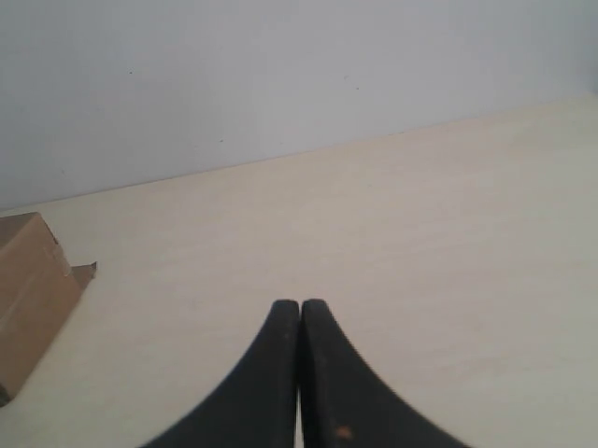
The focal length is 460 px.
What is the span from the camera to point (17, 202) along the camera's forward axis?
2.273 feet

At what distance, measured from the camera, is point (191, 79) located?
60.1cm

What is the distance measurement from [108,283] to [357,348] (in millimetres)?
280

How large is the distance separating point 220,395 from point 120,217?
58.0cm

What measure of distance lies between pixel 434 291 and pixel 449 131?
0.32m

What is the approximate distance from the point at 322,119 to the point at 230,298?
31.3 cm

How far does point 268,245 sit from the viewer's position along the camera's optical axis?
0.48 metres

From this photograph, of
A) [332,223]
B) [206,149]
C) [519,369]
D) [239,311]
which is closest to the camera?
[519,369]

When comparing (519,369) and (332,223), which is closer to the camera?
(519,369)

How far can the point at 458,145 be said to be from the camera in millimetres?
588

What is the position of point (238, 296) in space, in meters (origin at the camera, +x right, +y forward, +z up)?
(-0.054, 0.426, -0.080)

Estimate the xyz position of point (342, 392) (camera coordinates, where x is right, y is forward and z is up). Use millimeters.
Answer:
(7, 75, -30)

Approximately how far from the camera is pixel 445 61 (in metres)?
0.60

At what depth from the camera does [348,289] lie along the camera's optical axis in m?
0.40

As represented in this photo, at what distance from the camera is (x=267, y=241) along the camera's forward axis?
49.2 centimetres

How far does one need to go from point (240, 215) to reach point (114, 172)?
241 millimetres

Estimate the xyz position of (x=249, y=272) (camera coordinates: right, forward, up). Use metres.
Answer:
(-0.047, 0.452, -0.061)

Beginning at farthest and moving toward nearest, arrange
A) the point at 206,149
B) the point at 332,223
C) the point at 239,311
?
the point at 206,149 > the point at 332,223 > the point at 239,311

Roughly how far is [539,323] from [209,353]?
0.25 metres

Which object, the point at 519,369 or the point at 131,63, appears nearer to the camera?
the point at 519,369

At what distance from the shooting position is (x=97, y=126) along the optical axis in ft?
2.07

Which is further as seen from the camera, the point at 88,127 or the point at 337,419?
the point at 88,127

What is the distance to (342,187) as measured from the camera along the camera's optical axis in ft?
1.83
